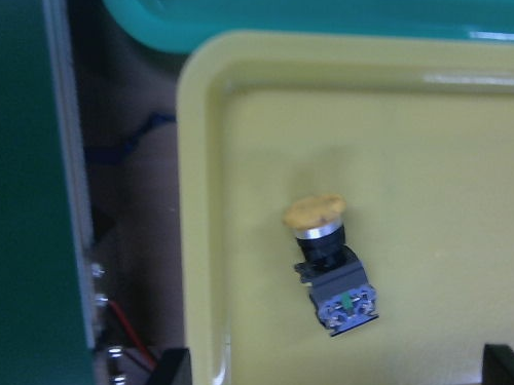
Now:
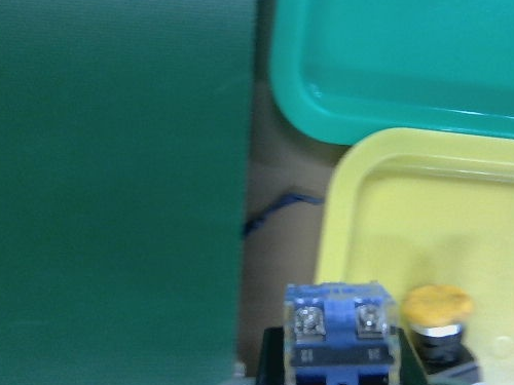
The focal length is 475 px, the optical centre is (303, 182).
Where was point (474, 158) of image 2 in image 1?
[323, 57]
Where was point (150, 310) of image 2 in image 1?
out of view
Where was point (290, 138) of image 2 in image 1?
[150, 59]
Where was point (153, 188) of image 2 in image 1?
out of view
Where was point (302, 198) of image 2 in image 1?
[170, 118]
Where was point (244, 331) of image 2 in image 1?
[131, 253]
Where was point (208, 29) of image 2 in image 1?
out of view
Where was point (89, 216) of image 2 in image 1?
out of view
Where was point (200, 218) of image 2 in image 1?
[16, 116]
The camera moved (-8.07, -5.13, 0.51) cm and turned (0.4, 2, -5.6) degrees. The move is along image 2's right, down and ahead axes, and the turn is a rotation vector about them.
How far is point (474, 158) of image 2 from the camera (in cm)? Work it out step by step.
Same point in image 1: (323, 57)
Lens distortion: small
With the camera's turn undone = (323, 57) rotated by (-0.4, -2, 5.6) degrees = (318, 62)
Disparity in x = 318 − 474 = -156 px
Pixels from centre = 318 − 303 = 15 px
Depth = (focal length × move right − pixels from centre × move ahead) ÷ disparity = (475 × (-8.07) − 15 × 0.51) ÷ (-156) = (-3833.25 − 7.65) ÷ (-156) = -3840.9 ÷ (-156) = 24.6 cm
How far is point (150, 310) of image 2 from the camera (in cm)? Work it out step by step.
Same point in image 1: out of view, so can't triangulate
Estimated depth ≈ 18.6 cm
